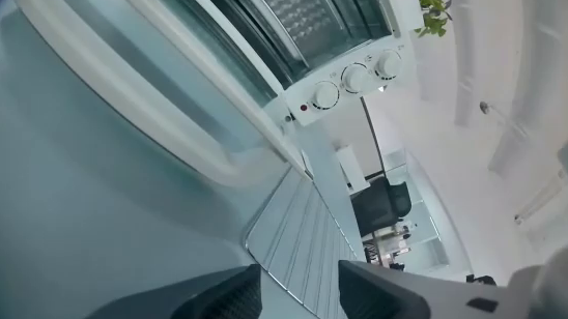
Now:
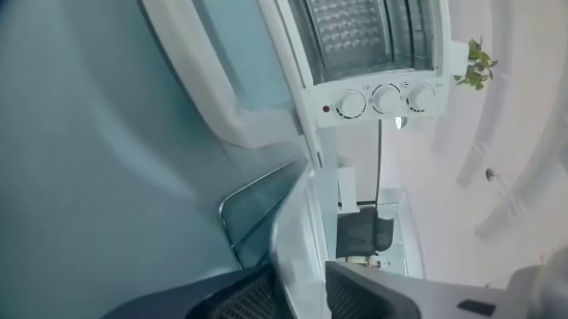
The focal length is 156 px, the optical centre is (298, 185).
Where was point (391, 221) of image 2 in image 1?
[403, 184]
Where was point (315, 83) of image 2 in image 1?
[285, 87]
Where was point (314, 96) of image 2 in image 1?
[288, 101]
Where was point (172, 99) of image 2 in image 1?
[171, 170]
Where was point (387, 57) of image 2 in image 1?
[343, 34]
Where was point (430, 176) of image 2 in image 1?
[428, 127]
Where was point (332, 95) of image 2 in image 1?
[304, 93]
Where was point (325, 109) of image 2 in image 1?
[303, 108]
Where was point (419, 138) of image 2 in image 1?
[404, 93]
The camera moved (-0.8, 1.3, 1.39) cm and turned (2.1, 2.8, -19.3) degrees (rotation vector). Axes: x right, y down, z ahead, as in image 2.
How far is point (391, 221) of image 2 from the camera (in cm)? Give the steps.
Same point in image 1: (403, 184)
Lens distortion: too large to triangulate
Estimated depth ≈ 117.2 cm
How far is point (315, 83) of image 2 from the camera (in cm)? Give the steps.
Same point in image 1: (285, 87)
Lens distortion: too large to triangulate
Estimated depth ≈ 24.5 cm
